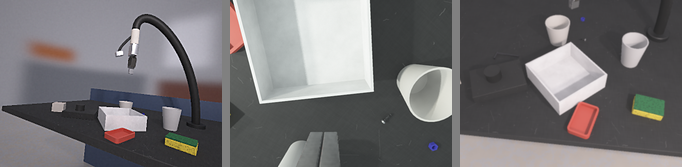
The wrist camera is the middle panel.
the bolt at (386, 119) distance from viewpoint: 38.0cm
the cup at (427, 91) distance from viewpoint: 35.1cm
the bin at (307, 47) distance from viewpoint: 33.1cm
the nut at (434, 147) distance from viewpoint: 41.0cm
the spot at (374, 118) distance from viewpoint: 38.5cm
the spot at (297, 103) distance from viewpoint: 36.7cm
